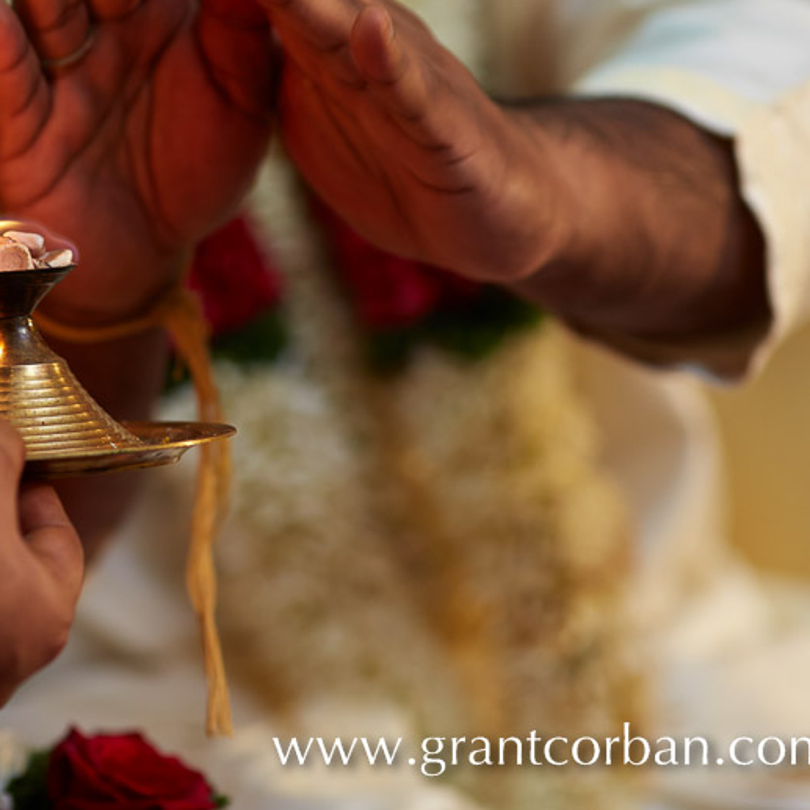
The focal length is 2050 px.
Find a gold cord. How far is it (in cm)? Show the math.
Location: (210, 467)
Endpoints: (160, 298), (232, 730)
Size in the image = √((232 - 160)² + (730 - 298)²) = 438 px
True size ≈ 15.9 cm
Distance = focal length × true size / size in the image = 2050 × 15.9 / 438 = 74.4 cm
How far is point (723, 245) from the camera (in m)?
0.884
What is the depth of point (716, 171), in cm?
89.0
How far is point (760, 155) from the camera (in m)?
0.909
